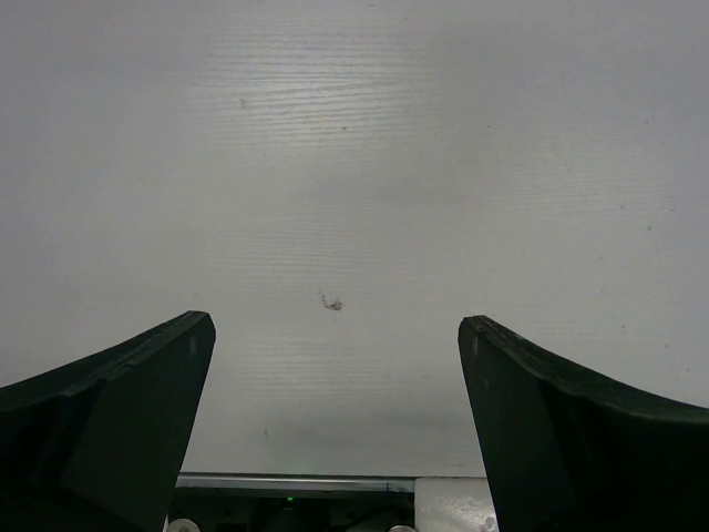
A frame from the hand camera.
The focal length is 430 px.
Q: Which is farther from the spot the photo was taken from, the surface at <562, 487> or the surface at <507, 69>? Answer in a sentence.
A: It's the surface at <507, 69>.
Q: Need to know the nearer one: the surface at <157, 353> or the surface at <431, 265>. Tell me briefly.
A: Going with the surface at <157, 353>.
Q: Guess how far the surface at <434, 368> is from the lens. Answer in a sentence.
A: The camera is 32.4 cm from the surface at <434, 368>.
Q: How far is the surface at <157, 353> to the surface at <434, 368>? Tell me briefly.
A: Roughly 25.1 cm in a straight line.
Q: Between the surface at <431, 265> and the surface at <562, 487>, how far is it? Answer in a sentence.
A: It's about 23.9 cm.
